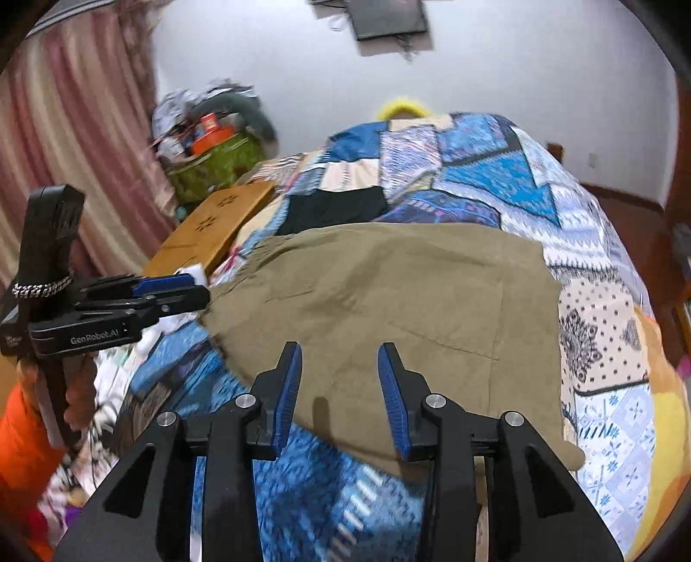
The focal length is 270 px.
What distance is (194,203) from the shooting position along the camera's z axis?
1.626 meters

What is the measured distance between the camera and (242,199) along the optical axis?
2.738 feet

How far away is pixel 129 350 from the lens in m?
0.579

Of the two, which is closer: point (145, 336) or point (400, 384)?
point (400, 384)

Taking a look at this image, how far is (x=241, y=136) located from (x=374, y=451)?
72.64 inches

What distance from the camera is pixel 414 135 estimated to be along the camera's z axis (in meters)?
0.676

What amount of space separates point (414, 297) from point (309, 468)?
0.153 metres

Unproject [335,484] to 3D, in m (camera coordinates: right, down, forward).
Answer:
(-0.002, 0.112, 0.121)

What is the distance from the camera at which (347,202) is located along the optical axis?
0.594 m

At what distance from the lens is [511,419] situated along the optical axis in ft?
0.202

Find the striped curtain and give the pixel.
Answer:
(74, 142)

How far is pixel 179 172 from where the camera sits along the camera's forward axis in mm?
1456

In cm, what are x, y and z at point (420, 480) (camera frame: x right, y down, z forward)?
(4.5, 10.5, 11.2)

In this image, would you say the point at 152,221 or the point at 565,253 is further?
the point at 152,221

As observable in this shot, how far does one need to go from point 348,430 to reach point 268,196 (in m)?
0.830

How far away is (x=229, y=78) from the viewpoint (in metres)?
1.287

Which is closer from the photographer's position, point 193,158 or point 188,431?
point 188,431

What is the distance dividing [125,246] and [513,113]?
240.1cm
